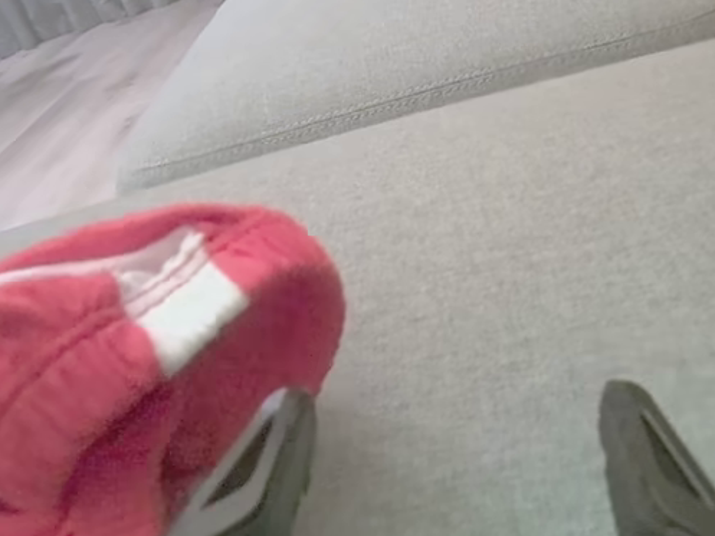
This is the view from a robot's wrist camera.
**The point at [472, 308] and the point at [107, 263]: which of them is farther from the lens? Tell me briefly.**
the point at [472, 308]

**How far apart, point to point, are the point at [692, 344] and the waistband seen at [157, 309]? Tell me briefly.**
roughly 130mm

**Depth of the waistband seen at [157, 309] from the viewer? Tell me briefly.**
The waistband seen at [157, 309] sits about 136mm away.

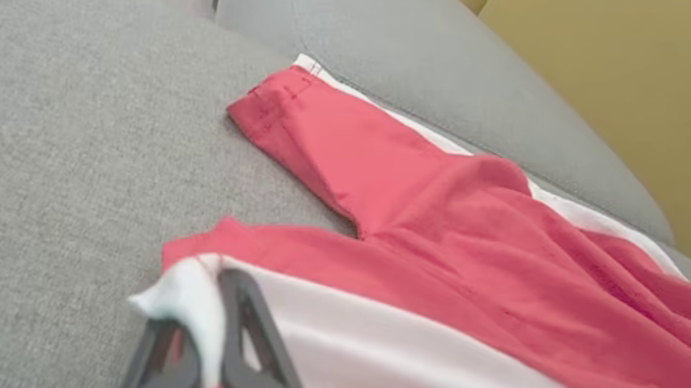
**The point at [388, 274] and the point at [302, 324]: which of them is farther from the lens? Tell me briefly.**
the point at [388, 274]

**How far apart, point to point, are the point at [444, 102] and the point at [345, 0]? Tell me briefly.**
roughly 242mm

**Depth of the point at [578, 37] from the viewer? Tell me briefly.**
The point at [578, 37] sits about 1348mm away.

